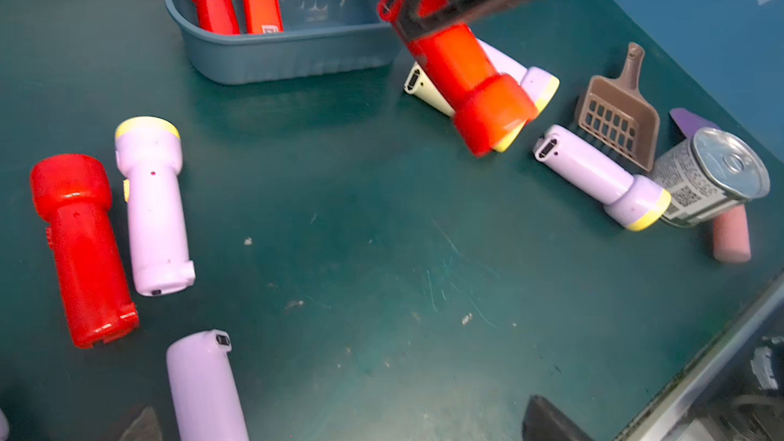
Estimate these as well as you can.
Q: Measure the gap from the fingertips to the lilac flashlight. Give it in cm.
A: I'd put it at 15.2 cm.
